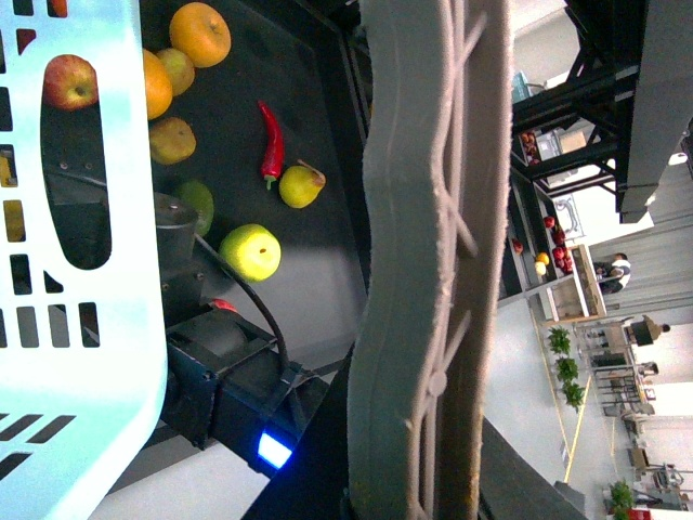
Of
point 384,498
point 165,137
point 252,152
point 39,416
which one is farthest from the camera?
point 252,152

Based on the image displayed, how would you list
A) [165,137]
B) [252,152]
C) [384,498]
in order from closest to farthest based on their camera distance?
1. [384,498]
2. [165,137]
3. [252,152]

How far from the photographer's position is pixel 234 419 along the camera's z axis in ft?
0.815

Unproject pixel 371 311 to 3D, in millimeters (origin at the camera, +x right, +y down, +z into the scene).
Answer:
(4, 8, 70)

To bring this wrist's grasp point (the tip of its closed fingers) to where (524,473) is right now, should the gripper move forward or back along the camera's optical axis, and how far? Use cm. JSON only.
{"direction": "back", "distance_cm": 3.2}

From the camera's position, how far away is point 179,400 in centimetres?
25.4

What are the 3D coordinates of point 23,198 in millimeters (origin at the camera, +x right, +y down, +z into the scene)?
(-164, -33, 218)

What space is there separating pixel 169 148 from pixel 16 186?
1.103 feet

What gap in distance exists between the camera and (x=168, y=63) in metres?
0.559

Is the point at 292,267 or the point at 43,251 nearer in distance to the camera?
the point at 43,251

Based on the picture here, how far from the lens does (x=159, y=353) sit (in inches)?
8.94

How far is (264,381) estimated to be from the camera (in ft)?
0.852

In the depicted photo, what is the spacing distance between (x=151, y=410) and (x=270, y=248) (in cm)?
39.1

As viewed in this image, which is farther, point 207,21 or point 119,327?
point 207,21

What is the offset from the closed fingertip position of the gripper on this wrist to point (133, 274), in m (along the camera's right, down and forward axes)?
(-0.115, -0.016, 0.113)

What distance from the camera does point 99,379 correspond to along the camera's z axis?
219 mm

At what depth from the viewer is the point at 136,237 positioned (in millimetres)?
208

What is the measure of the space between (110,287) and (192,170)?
417mm

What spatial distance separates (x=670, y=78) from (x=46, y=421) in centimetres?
85.7

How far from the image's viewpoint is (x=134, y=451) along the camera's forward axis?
0.690 ft

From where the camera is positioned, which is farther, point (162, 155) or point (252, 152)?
point (252, 152)

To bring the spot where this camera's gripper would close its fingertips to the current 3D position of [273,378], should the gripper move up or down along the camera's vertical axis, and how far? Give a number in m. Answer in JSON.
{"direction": "down", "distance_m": 0.049}

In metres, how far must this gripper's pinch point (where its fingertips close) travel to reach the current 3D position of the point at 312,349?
0.637

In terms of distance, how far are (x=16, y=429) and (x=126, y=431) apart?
49mm

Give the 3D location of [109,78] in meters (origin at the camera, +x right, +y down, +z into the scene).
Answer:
(-0.109, -0.086, 0.197)

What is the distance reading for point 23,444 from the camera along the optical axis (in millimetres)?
186

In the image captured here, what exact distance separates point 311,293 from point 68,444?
1.879 feet
